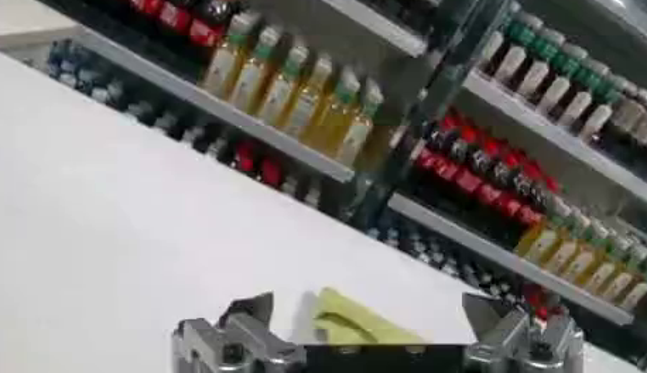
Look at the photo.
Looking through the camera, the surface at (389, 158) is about 109.2 cm away.
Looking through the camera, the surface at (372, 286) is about 57.2 cm away.
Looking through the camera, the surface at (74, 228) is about 39.2 cm away.
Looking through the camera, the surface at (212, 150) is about 123.1 cm away.
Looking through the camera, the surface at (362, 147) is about 120.1 cm away.
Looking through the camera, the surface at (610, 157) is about 124.1 cm away.
